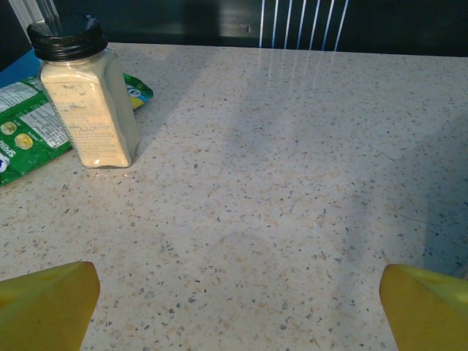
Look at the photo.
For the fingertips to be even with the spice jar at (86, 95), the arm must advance 11.9 centimetres.
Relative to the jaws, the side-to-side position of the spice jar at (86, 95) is 10.0 centimetres to the left.
